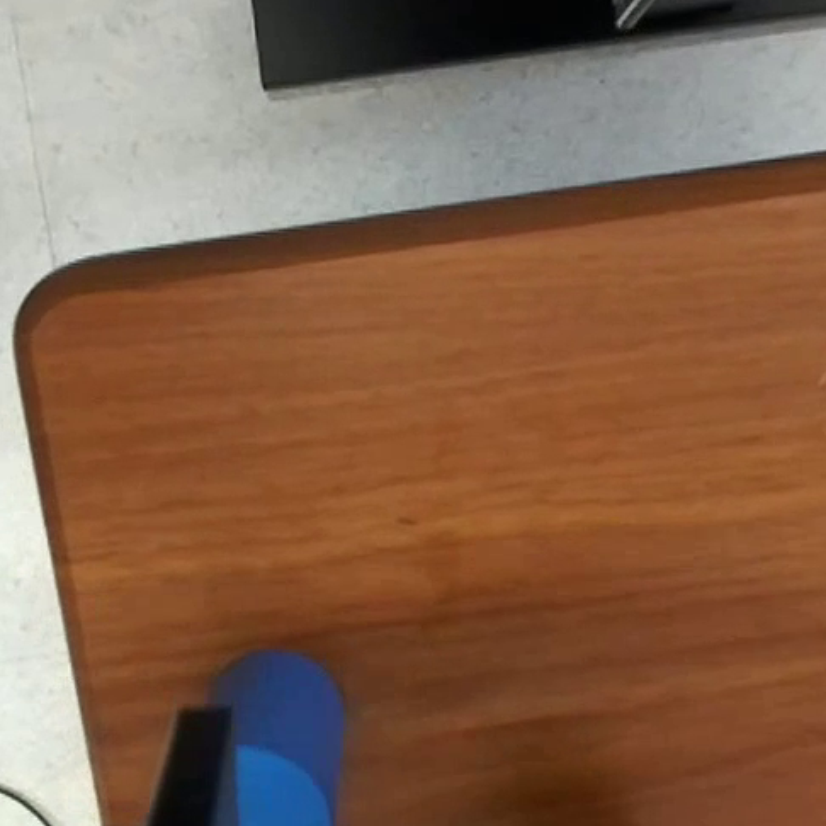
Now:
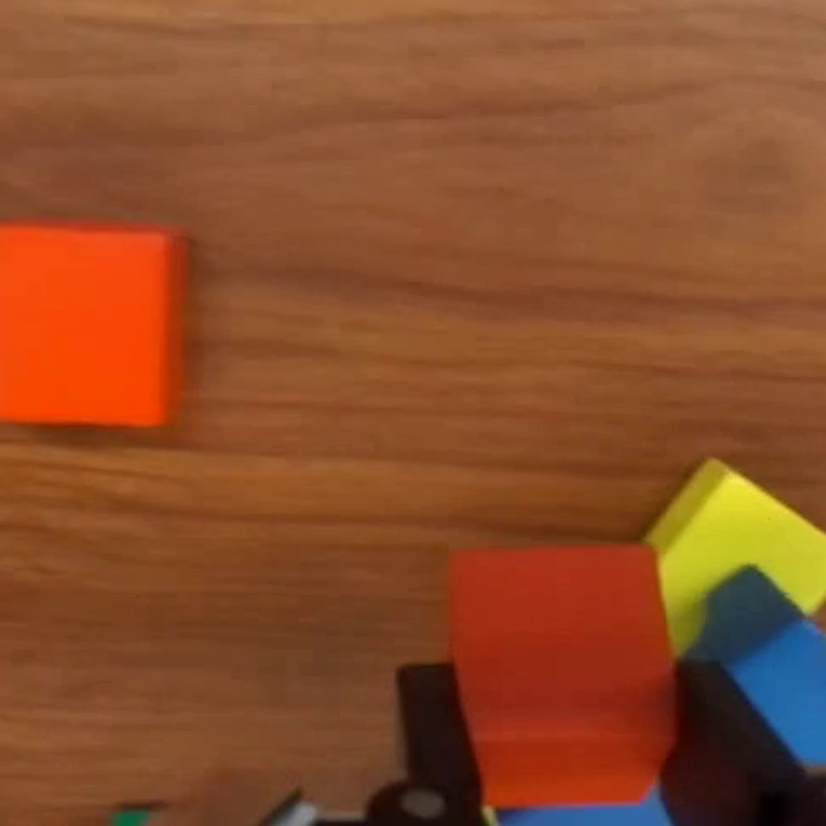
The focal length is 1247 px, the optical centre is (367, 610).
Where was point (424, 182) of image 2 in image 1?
out of view
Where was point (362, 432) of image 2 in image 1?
out of view
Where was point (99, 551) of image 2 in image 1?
out of view
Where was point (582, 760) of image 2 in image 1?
out of view
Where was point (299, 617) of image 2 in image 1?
out of view
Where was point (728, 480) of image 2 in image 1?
out of view
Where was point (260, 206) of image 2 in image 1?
out of view
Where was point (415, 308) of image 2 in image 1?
out of view
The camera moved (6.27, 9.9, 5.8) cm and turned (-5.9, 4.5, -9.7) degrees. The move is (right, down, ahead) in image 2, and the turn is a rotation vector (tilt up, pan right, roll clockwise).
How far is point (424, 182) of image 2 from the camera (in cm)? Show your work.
Match in image 1: out of view, so can't triangulate
Estimated depth ≈ 21.6 cm
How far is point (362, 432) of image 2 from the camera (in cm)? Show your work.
Match in image 1: out of view, so can't triangulate
Estimated depth ≈ 23.1 cm
